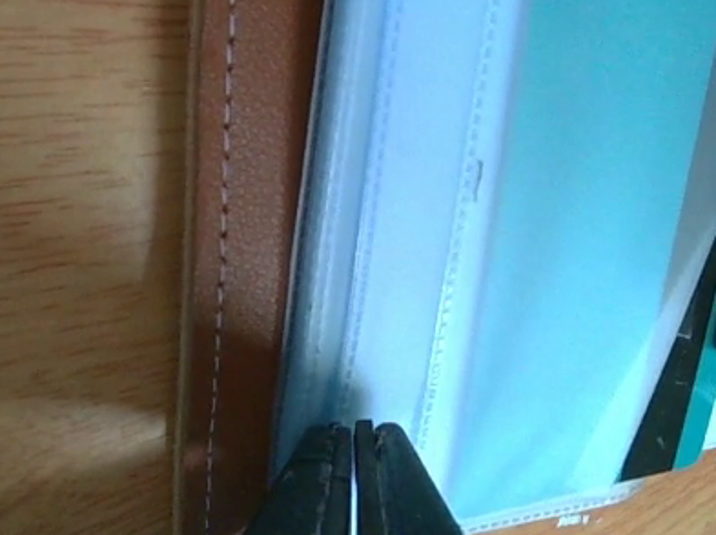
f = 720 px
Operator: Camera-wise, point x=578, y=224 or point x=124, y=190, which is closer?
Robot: point x=124, y=190
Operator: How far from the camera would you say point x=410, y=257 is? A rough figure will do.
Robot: 92 millimetres
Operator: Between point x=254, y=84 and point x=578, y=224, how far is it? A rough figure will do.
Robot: 52 millimetres
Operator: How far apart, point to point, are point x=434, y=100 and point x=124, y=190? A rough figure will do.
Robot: 37 millimetres
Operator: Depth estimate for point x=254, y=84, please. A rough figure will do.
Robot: 77 millimetres
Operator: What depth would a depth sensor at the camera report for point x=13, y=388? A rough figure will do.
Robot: 75 millimetres
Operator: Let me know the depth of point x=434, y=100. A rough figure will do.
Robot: 85 millimetres
